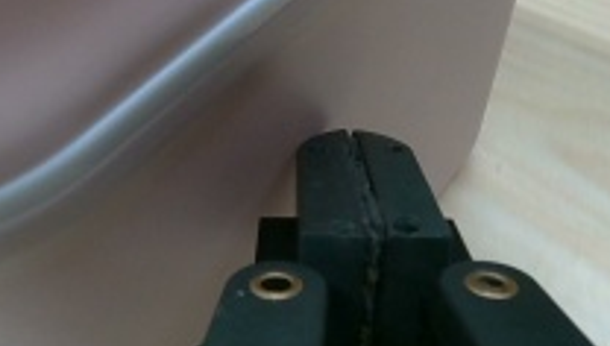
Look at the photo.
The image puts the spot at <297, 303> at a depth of 6.8 cm.
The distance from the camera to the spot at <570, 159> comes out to 21.2 cm.
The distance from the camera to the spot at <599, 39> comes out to 24.4 cm.
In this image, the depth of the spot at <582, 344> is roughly 6.2 cm.
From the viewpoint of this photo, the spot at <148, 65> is 7.0 cm away.
